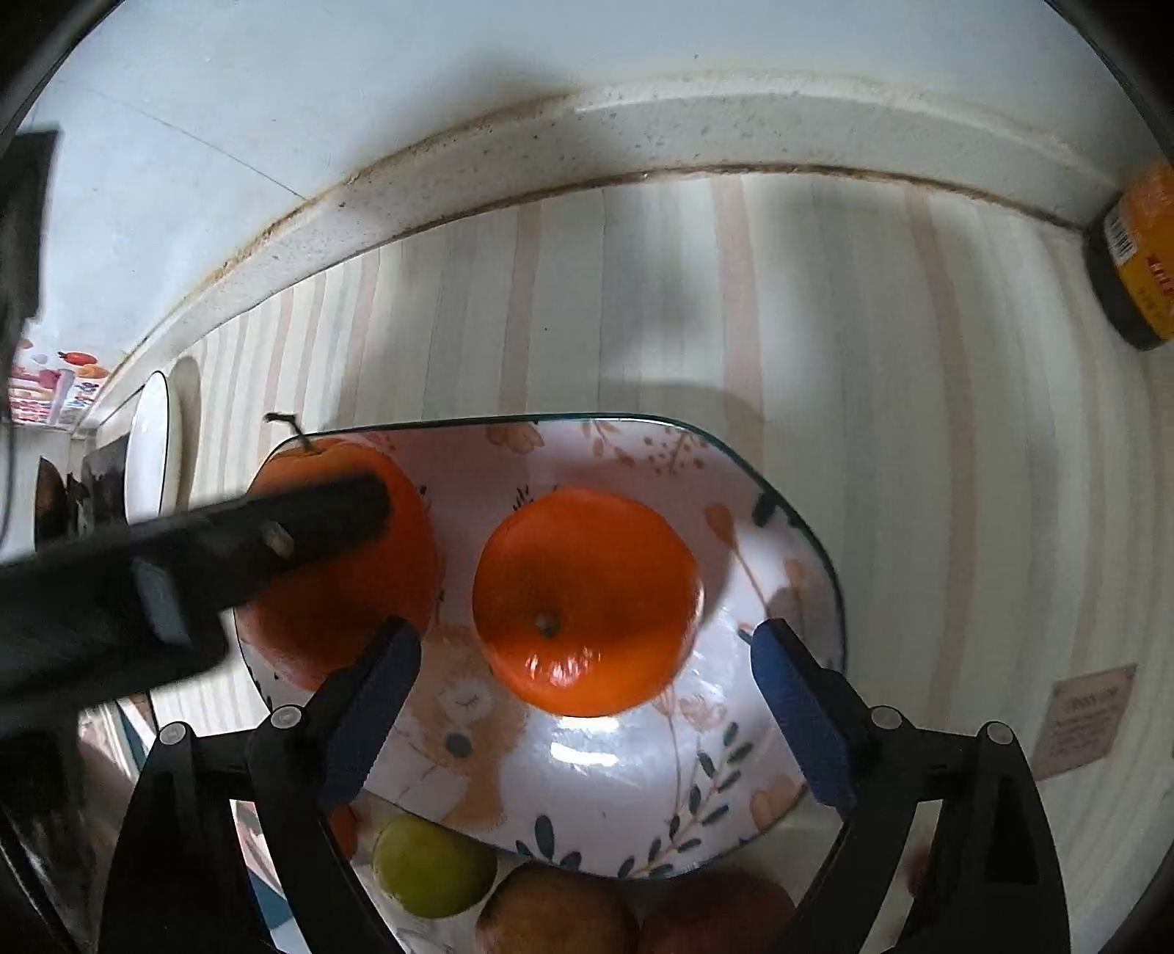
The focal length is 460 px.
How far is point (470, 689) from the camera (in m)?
0.162
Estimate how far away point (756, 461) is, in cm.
13.9
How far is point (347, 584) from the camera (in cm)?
10.4
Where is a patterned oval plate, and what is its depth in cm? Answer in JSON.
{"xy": [654, 789], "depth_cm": 13.4}
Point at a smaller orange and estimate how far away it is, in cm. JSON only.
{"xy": [585, 584], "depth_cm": 9.9}
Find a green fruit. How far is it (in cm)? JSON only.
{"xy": [438, 872], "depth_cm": 12.5}
